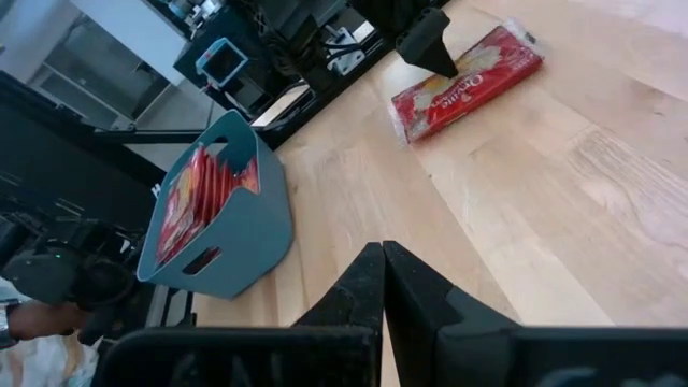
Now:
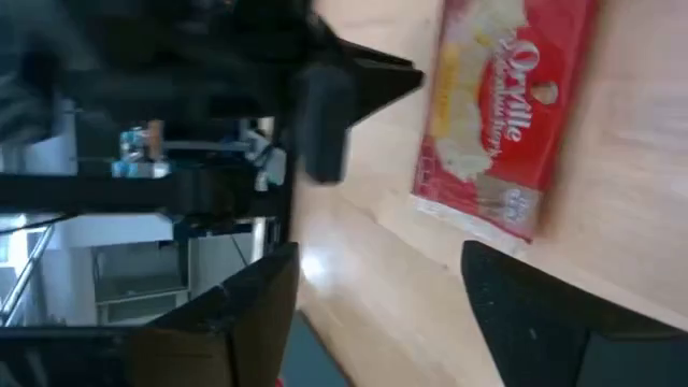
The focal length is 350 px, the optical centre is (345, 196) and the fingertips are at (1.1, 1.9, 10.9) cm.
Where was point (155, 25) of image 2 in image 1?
out of view
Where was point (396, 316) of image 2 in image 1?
[371, 201]
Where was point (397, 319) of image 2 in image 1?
[370, 204]
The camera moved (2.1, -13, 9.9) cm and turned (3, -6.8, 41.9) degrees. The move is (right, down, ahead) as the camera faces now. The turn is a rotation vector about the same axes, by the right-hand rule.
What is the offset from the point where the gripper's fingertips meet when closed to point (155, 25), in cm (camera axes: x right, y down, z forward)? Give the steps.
Match in image 1: out of view, so can't triangulate
Estimated depth ~ 15.1 cm
Right of the camera ~ -8.3 cm
Down from the camera ~ -7.5 cm
Offset = (right, down, depth) - fingertips = (-8.3, -7.5, 15.1) - (1.1, 1.9, 10.9) = (-9.4, -9.4, 4.2) cm
Between the fingers? no
